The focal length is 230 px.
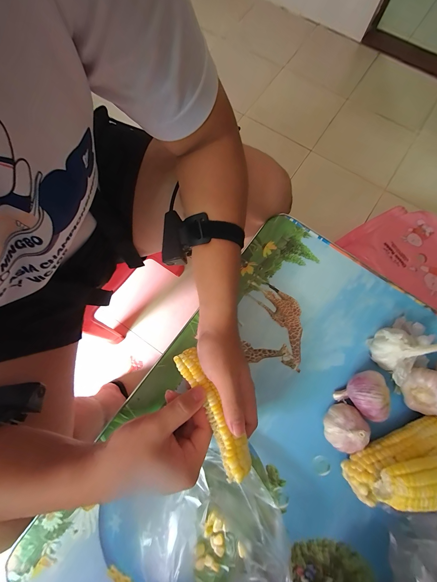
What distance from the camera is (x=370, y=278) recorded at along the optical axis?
13.71 inches

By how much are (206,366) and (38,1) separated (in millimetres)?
271

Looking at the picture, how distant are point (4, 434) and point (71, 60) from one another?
32.5 cm

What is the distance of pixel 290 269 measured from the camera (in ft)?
1.16

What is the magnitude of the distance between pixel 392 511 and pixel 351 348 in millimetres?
190

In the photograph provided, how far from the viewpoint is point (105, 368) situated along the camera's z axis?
0.78m

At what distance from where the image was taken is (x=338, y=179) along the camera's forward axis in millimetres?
1002

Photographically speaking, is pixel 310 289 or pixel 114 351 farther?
pixel 114 351

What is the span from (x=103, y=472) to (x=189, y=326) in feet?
0.58

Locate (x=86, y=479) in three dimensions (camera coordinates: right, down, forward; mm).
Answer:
(-109, 157, 195)

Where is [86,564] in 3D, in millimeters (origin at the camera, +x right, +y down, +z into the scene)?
(-151, 314, 269)

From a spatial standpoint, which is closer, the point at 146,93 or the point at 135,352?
the point at 146,93

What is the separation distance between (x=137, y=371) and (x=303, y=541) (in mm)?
635

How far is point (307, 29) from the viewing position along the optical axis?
1158 millimetres

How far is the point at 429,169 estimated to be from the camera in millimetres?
1041

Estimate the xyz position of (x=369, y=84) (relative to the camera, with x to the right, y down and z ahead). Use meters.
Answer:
(0.699, -0.958, 1.086)

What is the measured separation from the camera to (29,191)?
0.19 metres

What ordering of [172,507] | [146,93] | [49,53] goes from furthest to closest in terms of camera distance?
[172,507]
[146,93]
[49,53]

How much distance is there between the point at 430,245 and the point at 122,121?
80.3 centimetres

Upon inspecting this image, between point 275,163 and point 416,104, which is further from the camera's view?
point 416,104

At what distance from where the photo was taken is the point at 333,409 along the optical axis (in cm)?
29.0

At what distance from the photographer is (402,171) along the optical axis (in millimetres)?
1081

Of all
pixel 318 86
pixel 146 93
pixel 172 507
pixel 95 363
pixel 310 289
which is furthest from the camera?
pixel 318 86
